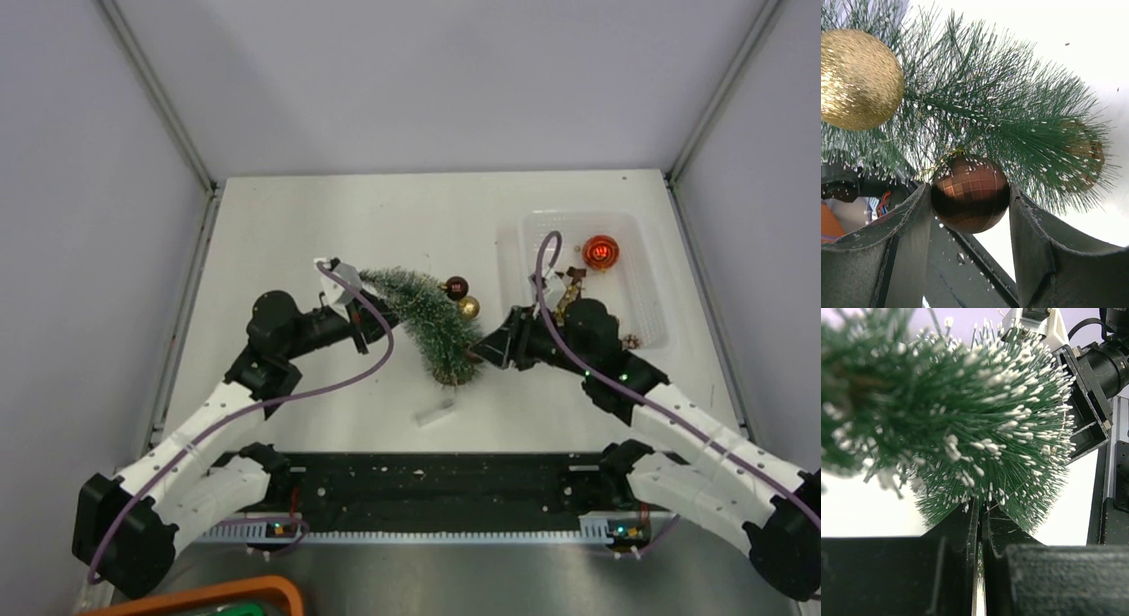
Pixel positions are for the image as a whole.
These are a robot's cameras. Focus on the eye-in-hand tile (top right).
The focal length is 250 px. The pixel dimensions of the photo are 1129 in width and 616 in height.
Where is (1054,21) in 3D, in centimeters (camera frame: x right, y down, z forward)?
(10.4, -17.5, 32.9)

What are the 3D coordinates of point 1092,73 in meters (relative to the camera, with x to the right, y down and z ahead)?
(0.134, -0.091, 0.282)

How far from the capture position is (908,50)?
0.15m

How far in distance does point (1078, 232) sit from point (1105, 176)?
0.20m

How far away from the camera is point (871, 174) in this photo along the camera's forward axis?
1.632ft

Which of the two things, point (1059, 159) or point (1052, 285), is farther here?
point (1059, 159)

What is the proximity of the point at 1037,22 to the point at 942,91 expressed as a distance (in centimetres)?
26.3

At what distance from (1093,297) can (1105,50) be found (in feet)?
0.97

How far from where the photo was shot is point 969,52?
0.506 ft

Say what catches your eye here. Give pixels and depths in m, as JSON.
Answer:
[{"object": "brown bauble", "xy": [969, 199], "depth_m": 0.132}, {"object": "gold bauble", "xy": [849, 78], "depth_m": 0.086}]

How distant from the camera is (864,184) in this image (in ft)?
1.60

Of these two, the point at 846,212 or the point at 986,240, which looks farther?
the point at 846,212

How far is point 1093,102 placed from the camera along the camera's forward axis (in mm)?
273

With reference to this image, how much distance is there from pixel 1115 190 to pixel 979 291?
0.22 meters

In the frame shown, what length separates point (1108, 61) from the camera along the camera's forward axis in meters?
0.27

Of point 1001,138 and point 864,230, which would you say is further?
point 1001,138

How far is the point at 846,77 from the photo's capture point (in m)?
0.09

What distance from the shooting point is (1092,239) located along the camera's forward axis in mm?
73
